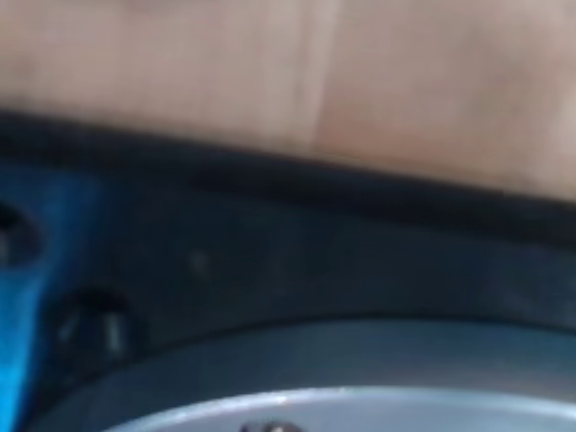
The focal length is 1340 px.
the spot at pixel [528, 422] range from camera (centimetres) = 14
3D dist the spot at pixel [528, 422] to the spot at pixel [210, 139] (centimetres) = 4
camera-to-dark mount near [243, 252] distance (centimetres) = 14
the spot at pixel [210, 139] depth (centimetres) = 14
